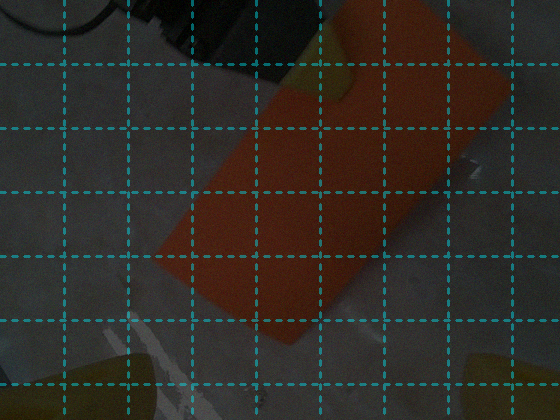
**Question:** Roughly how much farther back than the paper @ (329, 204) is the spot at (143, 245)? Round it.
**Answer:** approximately 8 cm

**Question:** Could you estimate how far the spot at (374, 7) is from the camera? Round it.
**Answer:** approximately 21 cm

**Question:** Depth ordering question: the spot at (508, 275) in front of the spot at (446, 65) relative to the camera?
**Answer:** no

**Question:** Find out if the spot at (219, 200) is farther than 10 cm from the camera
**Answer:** yes

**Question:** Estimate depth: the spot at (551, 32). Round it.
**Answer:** approximately 28 cm

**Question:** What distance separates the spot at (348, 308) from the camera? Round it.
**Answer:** approximately 26 cm

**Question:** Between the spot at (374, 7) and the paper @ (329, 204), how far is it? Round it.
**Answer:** approximately 10 cm

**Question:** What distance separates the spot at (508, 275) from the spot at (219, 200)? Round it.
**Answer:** approximately 17 cm

